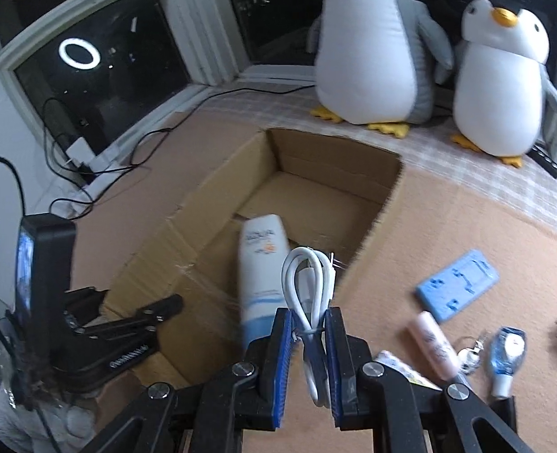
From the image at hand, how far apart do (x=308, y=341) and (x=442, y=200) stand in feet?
0.74

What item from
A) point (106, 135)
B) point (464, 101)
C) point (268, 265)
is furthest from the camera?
point (106, 135)

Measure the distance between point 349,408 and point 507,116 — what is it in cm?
32.9

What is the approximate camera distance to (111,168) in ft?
1.49

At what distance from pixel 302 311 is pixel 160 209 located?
309mm

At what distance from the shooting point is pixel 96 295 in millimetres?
211

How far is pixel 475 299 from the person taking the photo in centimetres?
18.1

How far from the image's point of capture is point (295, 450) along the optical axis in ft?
0.50

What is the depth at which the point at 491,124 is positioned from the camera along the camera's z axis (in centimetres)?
23.3

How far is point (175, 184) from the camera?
1.272 ft

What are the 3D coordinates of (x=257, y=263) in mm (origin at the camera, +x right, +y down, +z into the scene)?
(-18, 30, 225)

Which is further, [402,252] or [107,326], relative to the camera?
[402,252]

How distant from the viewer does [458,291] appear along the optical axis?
18.5 cm

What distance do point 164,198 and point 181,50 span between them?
1.413ft

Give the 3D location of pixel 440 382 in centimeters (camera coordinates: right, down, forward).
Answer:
(11.4, 11.1, 15.0)

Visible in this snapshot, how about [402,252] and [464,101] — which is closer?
[402,252]

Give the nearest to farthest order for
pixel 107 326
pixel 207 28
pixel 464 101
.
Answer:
pixel 107 326
pixel 464 101
pixel 207 28

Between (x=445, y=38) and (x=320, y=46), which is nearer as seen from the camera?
(x=445, y=38)

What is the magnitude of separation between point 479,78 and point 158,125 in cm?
59.4

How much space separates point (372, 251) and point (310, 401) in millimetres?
122

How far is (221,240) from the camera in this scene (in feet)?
0.94

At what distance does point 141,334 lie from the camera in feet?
0.55

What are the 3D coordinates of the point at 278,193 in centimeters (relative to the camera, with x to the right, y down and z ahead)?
(0.0, -3.6, 30.5)
